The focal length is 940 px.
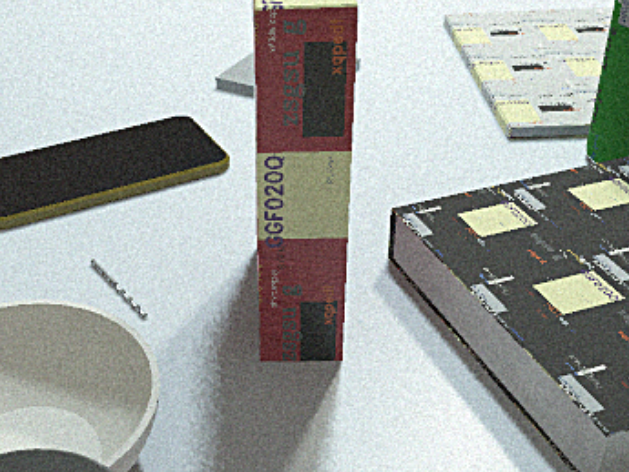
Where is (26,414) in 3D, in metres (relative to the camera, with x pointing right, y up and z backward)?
(-0.124, -0.077, -0.393)

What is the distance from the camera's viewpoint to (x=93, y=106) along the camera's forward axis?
0.649 metres

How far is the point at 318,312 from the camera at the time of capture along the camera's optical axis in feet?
1.371

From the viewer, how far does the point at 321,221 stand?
39.1 centimetres

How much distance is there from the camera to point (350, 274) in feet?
1.611

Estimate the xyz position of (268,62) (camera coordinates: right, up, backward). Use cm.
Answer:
(-1.7, 6.5, -34.9)

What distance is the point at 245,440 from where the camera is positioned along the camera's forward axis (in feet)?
1.288

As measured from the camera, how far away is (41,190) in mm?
538

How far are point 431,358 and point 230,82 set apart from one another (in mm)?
302

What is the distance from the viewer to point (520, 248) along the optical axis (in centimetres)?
45.8

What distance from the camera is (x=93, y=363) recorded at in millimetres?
397
